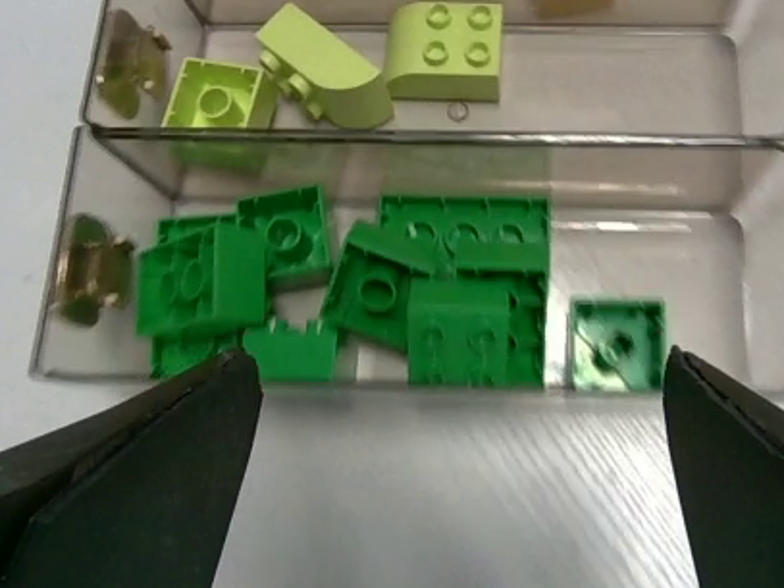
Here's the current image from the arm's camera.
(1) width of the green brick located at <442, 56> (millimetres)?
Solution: The real width of the green brick located at <442, 56> is roughly 44mm.
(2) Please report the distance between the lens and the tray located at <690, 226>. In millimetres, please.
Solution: The tray located at <690, 226> lies at roughly 287mm from the camera.
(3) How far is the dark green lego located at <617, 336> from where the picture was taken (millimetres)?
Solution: From the look of it, the dark green lego located at <617, 336> is 257mm from the camera.
